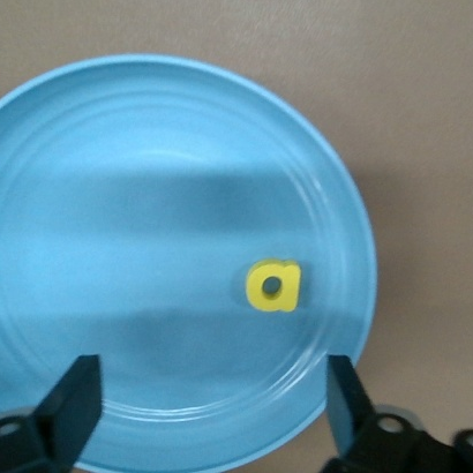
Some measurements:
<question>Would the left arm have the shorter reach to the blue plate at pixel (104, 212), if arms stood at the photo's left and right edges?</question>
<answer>yes</answer>
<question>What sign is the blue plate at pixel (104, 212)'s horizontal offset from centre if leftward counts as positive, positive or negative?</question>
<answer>positive</answer>
